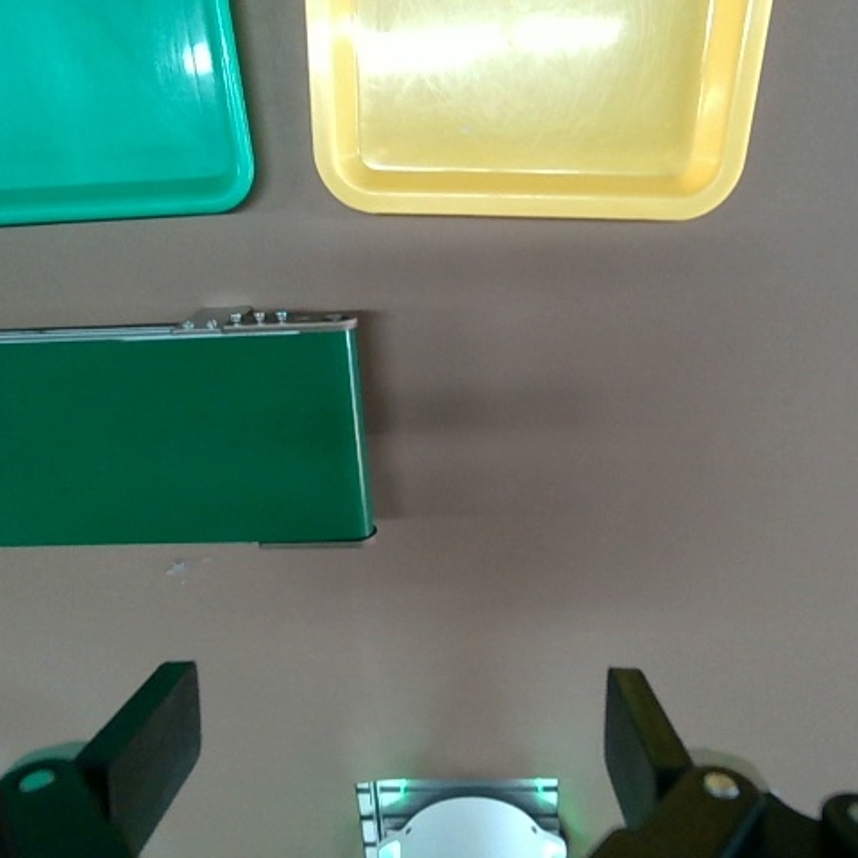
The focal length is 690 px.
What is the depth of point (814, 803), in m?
0.677
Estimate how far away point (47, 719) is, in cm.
65.6
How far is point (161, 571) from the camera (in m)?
0.585
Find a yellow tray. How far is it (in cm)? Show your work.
Position in the image: (531, 108)
Endpoints: (313, 109), (751, 109)
Apparent size = 751 − 313 = 438 px
Physical size ≈ 26.1 cm
Distance = focal length × physical size / apparent size = 690 × 26.1 / 438 = 41.1 cm
